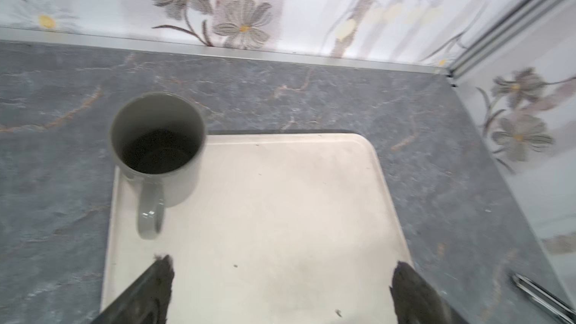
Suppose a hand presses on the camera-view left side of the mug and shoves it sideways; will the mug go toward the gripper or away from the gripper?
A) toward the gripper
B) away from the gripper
A)

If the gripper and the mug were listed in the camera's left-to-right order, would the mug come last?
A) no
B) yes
A)

